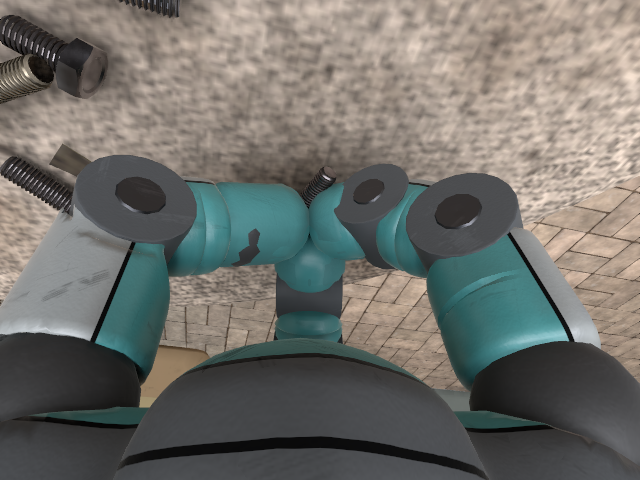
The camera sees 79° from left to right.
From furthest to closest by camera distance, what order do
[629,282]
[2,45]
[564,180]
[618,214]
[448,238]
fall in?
[629,282] > [618,214] > [564,180] > [2,45] > [448,238]

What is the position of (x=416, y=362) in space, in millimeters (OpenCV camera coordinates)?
(572, 726, 2284)

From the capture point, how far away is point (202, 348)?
2150mm

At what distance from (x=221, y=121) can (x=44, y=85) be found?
4.3 centimetres

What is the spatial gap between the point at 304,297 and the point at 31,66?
91mm

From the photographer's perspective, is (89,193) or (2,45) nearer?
(89,193)

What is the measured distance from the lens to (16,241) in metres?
0.154

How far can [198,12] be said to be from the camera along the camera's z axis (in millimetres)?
93

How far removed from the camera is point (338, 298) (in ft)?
0.398

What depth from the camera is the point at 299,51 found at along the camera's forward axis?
0.100m

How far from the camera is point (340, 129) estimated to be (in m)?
0.116

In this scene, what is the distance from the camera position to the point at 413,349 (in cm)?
216.0

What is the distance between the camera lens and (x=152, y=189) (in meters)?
0.079

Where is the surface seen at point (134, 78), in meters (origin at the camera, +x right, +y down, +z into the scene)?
(-0.050, -0.044, 0.105)

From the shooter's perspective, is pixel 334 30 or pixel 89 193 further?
pixel 334 30

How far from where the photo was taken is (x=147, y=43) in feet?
0.322

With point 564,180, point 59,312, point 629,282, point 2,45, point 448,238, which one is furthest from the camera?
point 629,282

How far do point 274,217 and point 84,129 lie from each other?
6.8 centimetres

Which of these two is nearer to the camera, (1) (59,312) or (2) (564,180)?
(1) (59,312)

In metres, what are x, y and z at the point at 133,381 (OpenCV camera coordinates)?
(-0.030, 0.022, 0.061)

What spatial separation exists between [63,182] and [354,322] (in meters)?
1.884

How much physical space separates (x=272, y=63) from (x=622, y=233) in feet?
5.828

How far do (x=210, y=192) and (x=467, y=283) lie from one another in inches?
2.30
